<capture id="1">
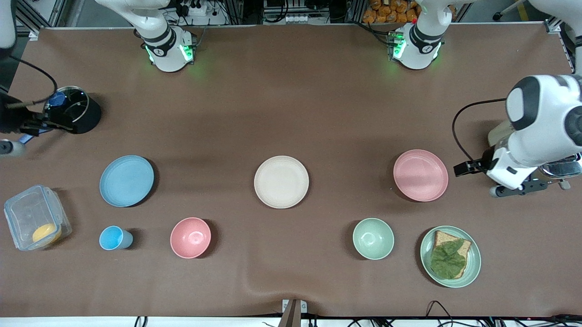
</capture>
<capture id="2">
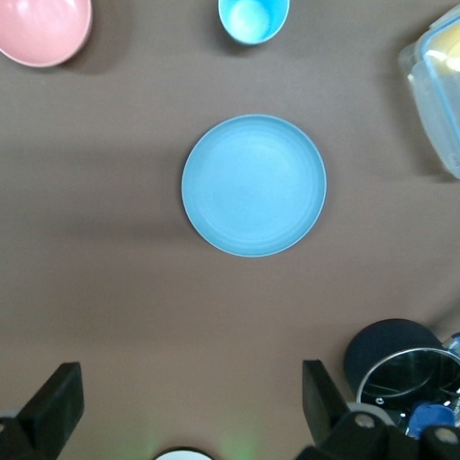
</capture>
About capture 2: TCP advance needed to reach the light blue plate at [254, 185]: 15.1 inches
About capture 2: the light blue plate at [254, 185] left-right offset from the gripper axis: 2.6 inches right
